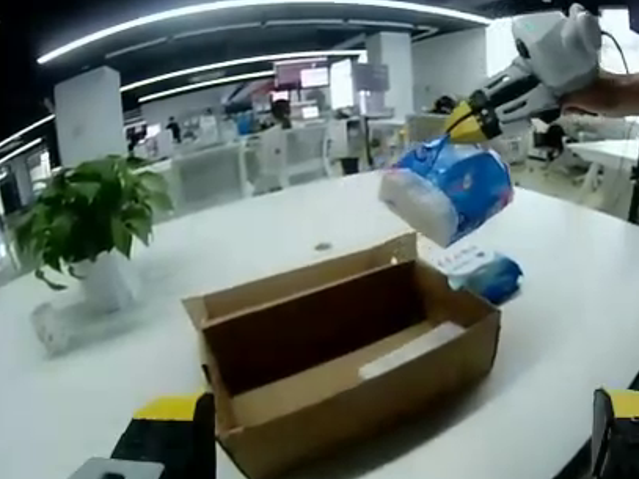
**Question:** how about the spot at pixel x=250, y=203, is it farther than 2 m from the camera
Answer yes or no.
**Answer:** no

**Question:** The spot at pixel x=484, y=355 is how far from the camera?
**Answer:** about 0.303 m

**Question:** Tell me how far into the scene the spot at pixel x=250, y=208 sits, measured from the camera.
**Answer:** about 1.091 m

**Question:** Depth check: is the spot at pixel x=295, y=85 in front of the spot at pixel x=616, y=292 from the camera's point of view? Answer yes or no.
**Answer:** no

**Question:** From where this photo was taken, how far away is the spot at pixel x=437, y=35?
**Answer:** about 5.808 m

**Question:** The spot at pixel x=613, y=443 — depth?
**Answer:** about 0.050 m

